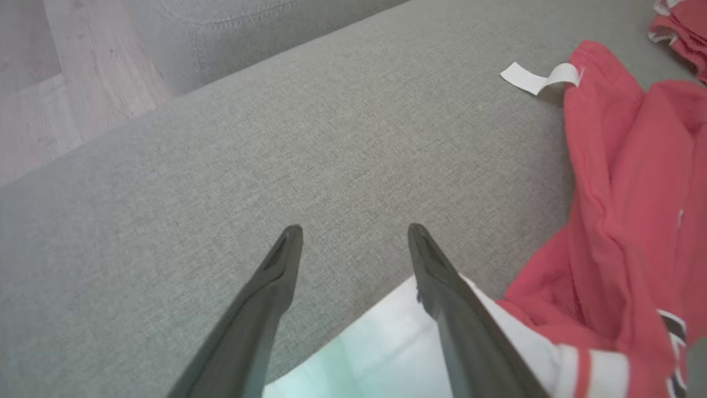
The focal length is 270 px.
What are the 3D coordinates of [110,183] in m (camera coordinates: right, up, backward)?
(-0.177, 0.020, -0.189)

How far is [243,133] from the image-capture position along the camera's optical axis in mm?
204

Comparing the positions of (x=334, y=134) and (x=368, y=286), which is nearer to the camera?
(x=368, y=286)

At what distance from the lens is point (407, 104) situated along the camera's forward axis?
210 millimetres

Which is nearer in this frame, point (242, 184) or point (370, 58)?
point (242, 184)

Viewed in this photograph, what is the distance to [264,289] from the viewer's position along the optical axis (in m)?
0.074

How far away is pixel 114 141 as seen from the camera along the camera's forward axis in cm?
20.5

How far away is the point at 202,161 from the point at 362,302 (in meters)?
0.150

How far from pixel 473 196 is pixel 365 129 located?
0.090 meters

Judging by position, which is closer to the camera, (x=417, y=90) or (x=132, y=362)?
(x=132, y=362)

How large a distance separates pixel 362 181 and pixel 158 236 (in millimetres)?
137

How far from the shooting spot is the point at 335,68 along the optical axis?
0.233 metres

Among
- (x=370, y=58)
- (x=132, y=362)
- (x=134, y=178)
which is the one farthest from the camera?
(x=370, y=58)

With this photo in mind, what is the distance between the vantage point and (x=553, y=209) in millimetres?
173

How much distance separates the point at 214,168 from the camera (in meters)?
0.190

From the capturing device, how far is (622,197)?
14.9 centimetres

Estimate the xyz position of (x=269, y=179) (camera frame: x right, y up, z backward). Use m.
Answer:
(-0.058, 0.022, -0.184)

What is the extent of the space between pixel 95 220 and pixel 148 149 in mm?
62

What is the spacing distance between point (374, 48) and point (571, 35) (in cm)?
19.4

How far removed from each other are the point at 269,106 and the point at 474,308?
20.7cm

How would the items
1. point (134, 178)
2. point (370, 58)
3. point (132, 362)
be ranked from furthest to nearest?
point (370, 58) → point (134, 178) → point (132, 362)

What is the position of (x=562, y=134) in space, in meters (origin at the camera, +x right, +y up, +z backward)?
(0.156, 0.058, -0.198)

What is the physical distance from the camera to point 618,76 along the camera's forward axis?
0.199 meters
